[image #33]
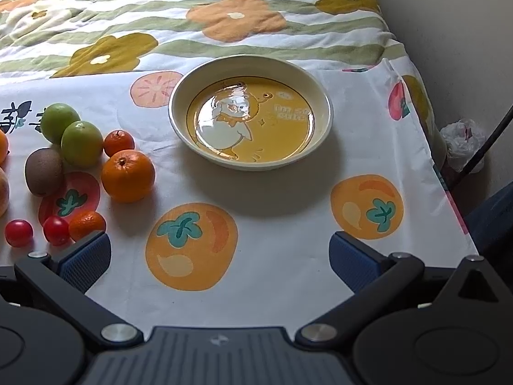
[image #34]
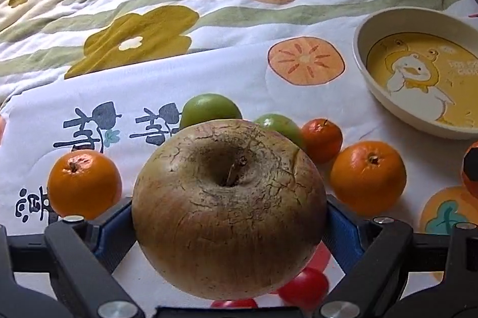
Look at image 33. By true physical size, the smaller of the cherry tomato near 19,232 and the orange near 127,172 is the cherry tomato.
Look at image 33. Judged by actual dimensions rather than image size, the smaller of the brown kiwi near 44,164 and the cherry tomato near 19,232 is the cherry tomato.
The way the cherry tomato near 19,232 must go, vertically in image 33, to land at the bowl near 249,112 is up.
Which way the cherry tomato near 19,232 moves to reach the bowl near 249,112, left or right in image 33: right.
